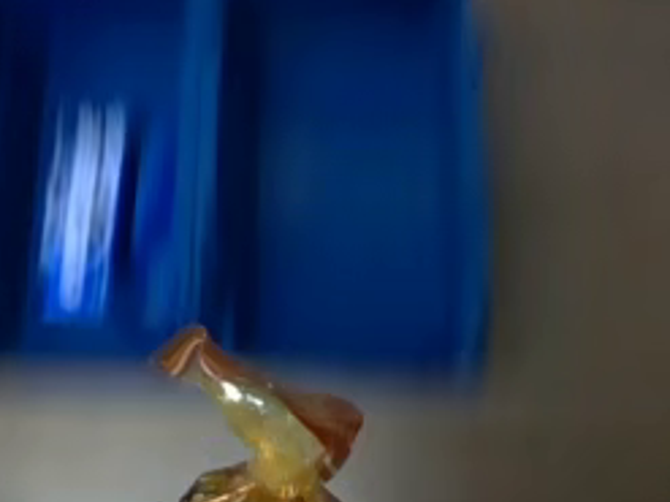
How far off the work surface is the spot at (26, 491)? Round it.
Its height is 0 in.
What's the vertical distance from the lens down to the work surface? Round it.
The camera is at 14 in.
